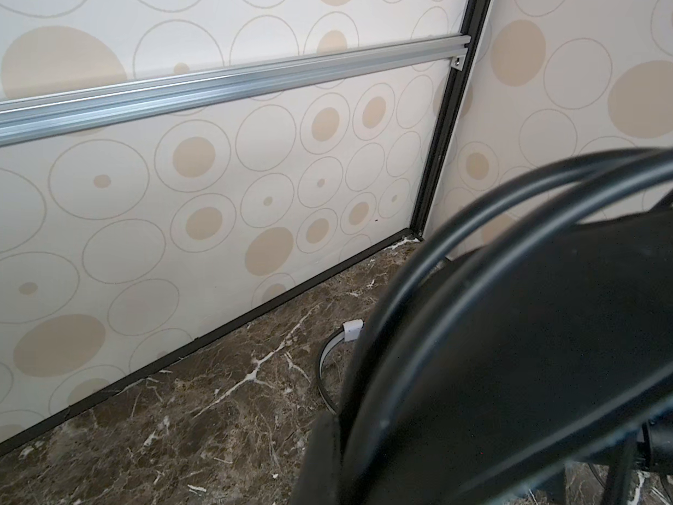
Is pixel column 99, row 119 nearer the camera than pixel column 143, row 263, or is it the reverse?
Pixel column 99, row 119.
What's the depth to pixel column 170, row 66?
41 centimetres.
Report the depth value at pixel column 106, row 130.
42 centimetres.
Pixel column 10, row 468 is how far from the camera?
53 centimetres.
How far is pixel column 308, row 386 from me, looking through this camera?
63 centimetres.
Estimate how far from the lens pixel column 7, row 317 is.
47 centimetres.
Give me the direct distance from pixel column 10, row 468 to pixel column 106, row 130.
45 centimetres.
